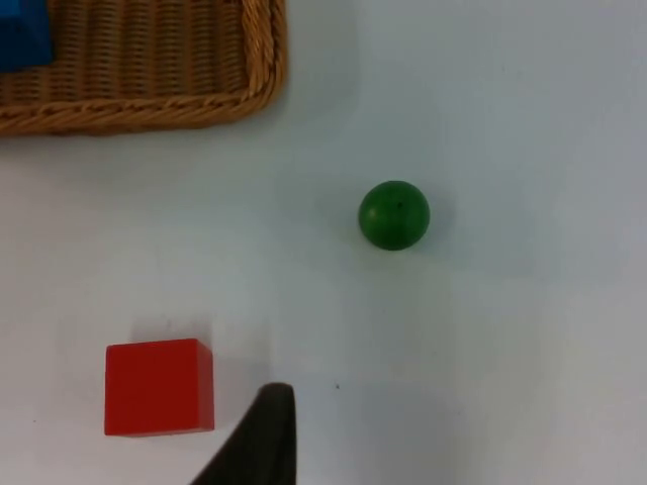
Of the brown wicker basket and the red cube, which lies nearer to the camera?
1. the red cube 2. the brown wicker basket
1
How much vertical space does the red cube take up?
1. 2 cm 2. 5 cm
2
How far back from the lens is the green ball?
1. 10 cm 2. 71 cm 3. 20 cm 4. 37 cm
4
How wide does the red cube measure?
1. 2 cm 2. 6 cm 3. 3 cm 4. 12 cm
2
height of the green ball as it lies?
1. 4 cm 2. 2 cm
1
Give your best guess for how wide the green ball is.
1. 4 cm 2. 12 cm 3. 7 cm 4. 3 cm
1
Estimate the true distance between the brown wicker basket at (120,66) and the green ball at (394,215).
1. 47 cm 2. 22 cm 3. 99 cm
2
